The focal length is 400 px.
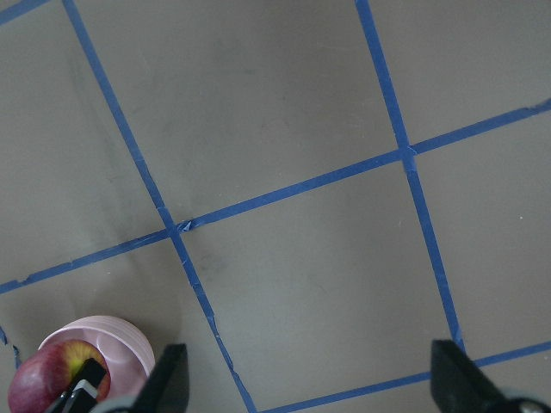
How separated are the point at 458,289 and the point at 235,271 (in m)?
0.222

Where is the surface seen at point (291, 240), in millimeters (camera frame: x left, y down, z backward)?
(-14, 32, -392)

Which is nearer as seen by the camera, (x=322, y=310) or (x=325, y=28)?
(x=325, y=28)

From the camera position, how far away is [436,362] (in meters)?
0.141

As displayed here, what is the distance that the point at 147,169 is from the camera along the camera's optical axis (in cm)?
38.5

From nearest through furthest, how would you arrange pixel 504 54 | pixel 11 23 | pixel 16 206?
pixel 504 54
pixel 11 23
pixel 16 206

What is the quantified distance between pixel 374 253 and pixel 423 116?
13.4 centimetres

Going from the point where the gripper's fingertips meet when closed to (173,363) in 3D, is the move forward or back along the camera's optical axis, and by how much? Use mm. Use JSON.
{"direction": "back", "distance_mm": 31}

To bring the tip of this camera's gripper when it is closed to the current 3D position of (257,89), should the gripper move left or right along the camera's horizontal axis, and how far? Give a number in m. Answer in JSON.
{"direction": "left", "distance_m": 0.029}

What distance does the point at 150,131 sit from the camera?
374 mm

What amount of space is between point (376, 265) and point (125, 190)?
0.844 ft

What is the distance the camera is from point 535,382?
414mm

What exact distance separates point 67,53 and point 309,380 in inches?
15.97

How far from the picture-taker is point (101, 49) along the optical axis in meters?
0.357

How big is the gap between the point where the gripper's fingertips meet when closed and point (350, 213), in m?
0.232

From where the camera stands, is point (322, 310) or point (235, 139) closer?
point (235, 139)

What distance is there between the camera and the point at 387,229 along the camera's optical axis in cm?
38.1

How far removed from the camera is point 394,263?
1.279ft

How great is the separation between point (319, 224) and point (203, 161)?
0.413 feet

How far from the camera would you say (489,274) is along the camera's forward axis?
385mm

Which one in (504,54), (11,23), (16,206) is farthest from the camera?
(16,206)

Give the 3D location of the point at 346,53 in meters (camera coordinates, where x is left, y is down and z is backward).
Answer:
(-0.060, -0.132, -0.341)

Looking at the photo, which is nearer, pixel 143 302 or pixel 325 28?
pixel 325 28

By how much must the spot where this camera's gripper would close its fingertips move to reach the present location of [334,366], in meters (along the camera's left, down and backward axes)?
(-0.050, 0.113, -0.269)

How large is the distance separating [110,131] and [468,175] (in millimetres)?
333

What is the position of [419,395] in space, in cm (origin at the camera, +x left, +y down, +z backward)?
(-15.4, 20.3, -43.0)

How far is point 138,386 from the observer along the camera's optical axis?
16.81 inches
